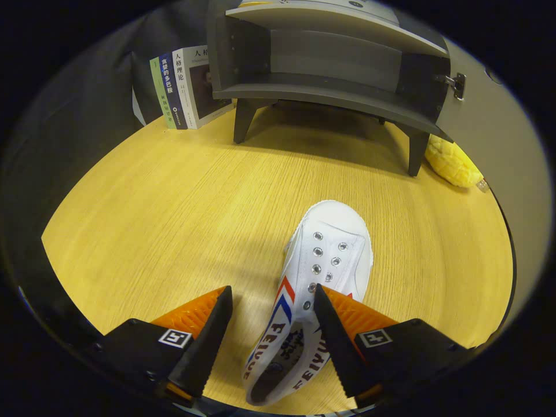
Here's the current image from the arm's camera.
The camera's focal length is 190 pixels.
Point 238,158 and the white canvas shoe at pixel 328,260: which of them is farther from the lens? Point 238,158
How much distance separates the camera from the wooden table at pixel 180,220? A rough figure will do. Roughly 21 cm
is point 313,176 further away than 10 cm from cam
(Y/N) Y
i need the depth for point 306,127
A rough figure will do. Roughly 35 cm
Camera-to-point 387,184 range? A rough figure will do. Roughly 25 cm
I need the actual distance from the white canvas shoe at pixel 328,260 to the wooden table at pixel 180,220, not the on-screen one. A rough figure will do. Roughly 18 cm
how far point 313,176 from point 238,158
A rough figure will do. Roughly 12 cm
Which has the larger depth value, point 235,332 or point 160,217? Point 160,217
